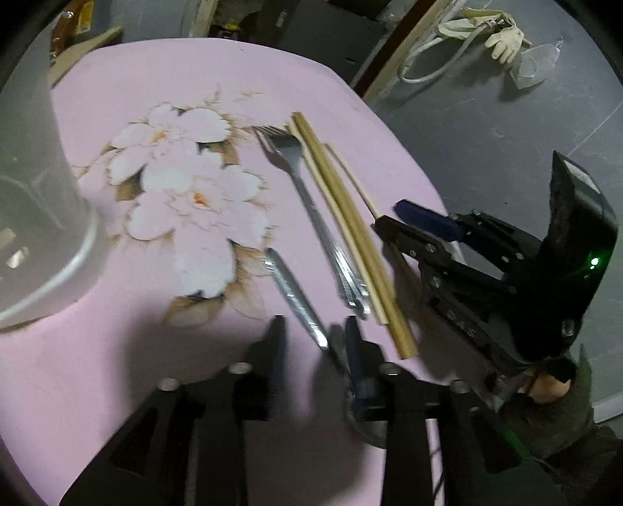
**The spot at (297, 434) — depth?**
9.9 cm

**Distance between the spot at (194, 188) and the spot at (297, 434) please**
15.1 cm

**Quick one: the spot at (143, 183) or the spot at (310, 137), which is farther out from the camera?**
The spot at (310, 137)

**How much is the distance from the spot at (143, 183) to the spot at (316, 197)?**
12.1 cm

